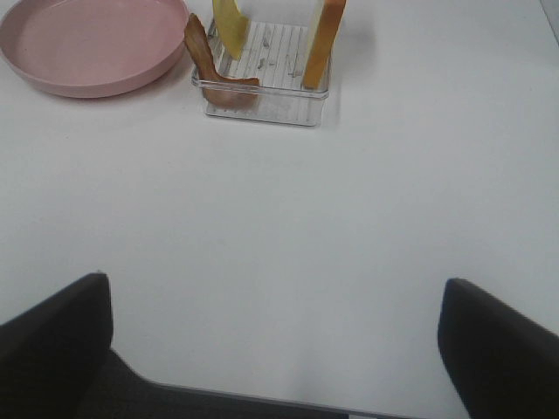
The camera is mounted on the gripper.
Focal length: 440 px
Judging from the image, how far is the point at [341, 85] from the point at [358, 214]?
(a) 81mm (b) 169mm
-> b
Give me the direct distance from the point at [453, 47] to the point at [123, 68].
(a) 384mm (b) 186mm
-> a
Which is closer to where the photo was taken from, the point at [358, 214] or the point at [341, 85]?
(a) the point at [341, 85] (b) the point at [358, 214]
-> b
how far the point at [134, 371] from the point at [13, 152]
(a) 247mm (b) 143mm
-> a
quick q: the point at [134, 371] farther from cam than the point at [453, 47]?
(a) Yes (b) No
-> b
Please report the distance between the lens and the point at [123, 68].
(a) 280mm (b) 1421mm (c) 482mm (d) 827mm
-> c
Guess how far the point at [273, 43] is from the lens.
(a) 1881mm (b) 993mm (c) 276mm (d) 524mm
-> d
